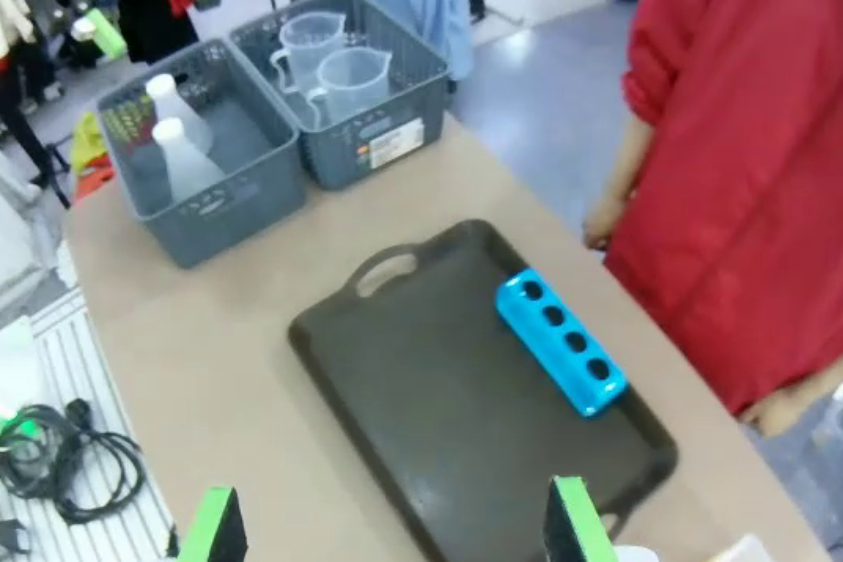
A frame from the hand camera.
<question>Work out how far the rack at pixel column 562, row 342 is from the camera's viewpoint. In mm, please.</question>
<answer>Maybe 580 mm.</answer>
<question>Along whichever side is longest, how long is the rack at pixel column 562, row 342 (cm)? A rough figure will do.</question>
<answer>I'd say 17 cm.</answer>
